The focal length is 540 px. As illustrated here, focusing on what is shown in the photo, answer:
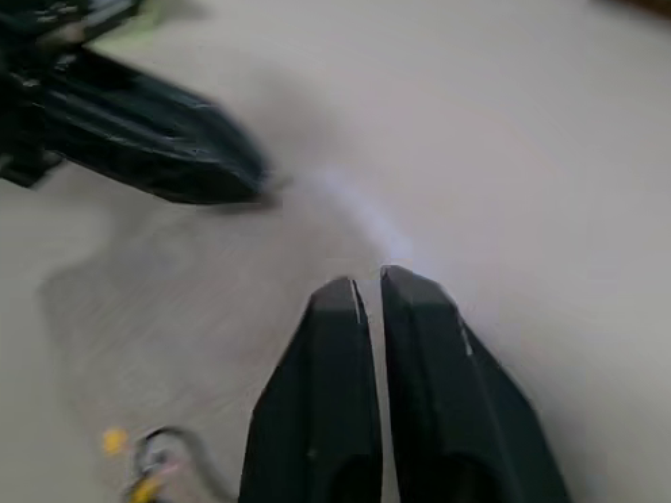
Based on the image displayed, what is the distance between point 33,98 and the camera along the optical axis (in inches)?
5.86

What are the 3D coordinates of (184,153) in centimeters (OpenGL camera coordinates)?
(-4.5, 2.9, -15.9)

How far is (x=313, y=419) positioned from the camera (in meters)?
0.062

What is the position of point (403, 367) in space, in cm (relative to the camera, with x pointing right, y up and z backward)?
(0.9, -1.5, -7.0)

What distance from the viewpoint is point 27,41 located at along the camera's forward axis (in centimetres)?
14.1

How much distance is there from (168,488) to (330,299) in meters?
0.099

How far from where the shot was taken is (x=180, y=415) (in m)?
0.162

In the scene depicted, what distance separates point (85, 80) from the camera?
15.6 cm

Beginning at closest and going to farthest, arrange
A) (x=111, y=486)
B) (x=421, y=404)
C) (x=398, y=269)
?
(x=421, y=404)
(x=398, y=269)
(x=111, y=486)

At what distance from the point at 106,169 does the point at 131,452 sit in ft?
0.280

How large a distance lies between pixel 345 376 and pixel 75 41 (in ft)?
0.480

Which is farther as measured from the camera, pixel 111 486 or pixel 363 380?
pixel 111 486

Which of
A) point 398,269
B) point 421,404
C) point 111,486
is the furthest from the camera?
point 111,486

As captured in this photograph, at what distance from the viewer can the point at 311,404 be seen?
64mm

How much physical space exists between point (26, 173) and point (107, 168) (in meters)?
0.033

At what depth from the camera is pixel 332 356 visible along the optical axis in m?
0.070

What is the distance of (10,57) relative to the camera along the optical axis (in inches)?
5.63

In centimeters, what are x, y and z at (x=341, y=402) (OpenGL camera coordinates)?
(0.1, -1.8, -6.4)

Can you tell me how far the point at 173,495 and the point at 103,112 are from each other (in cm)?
11.1

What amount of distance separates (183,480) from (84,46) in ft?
0.443

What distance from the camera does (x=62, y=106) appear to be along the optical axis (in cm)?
15.1
